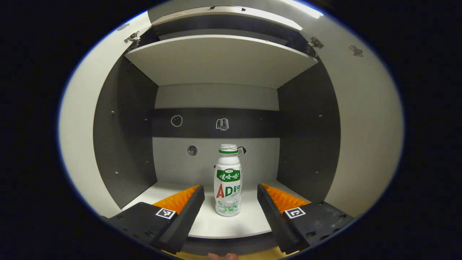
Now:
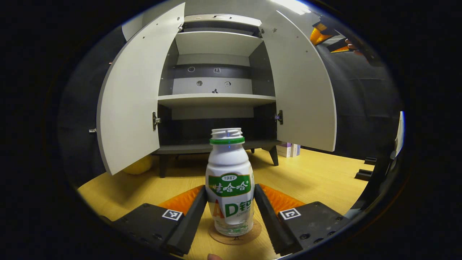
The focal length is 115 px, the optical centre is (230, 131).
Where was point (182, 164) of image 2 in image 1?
hidden
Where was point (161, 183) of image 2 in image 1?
hidden
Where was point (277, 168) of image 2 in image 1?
hidden
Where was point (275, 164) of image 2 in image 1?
hidden
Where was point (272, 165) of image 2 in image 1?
hidden
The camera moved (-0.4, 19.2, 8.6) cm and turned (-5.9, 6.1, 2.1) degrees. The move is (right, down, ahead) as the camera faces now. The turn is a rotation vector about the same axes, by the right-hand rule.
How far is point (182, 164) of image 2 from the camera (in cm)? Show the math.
Match in image 1: hidden, so can't triangulate
Estimated depth ~ 51.2 cm
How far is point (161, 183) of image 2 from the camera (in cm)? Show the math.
Match in image 1: hidden, so can't triangulate
Estimated depth ~ 32.1 cm
